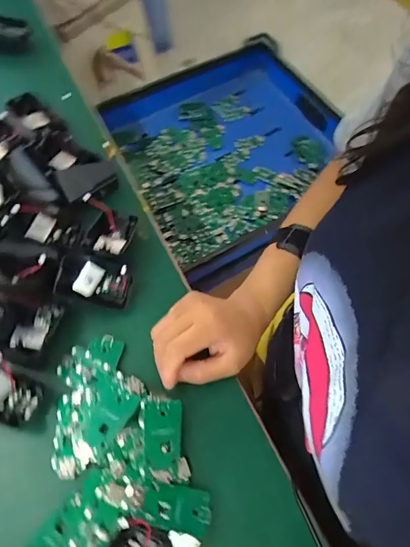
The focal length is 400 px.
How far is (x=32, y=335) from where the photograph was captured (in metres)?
0.37

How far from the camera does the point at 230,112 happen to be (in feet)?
3.19

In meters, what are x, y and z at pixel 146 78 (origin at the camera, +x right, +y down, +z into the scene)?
(-0.255, -0.843, 1.748)

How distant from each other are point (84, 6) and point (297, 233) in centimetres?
100.6

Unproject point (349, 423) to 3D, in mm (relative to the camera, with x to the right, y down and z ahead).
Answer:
(84, 87, 236)

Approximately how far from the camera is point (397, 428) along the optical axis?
21.0cm

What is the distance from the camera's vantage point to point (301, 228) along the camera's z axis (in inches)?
17.14

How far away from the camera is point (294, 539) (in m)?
0.32

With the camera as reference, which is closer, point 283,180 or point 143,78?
point 283,180

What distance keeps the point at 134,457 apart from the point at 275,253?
237 mm

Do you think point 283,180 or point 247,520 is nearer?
point 247,520

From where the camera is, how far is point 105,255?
1.296ft

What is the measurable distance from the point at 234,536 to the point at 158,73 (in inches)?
72.12

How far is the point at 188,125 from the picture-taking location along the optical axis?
0.95 m

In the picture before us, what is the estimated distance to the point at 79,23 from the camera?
1060 mm

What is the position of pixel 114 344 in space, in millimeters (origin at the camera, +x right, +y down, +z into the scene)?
(-86, 67, 385)

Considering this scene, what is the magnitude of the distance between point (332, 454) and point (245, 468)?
0.12 m

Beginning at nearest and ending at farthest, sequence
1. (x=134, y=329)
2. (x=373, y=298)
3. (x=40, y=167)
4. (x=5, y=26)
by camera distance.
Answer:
(x=373, y=298) → (x=134, y=329) → (x=40, y=167) → (x=5, y=26)

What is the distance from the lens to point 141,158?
903 mm

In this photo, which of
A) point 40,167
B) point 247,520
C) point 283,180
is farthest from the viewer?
point 283,180

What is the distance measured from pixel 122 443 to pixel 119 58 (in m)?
1.66

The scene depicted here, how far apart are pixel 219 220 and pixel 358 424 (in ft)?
2.06

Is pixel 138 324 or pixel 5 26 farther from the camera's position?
pixel 5 26
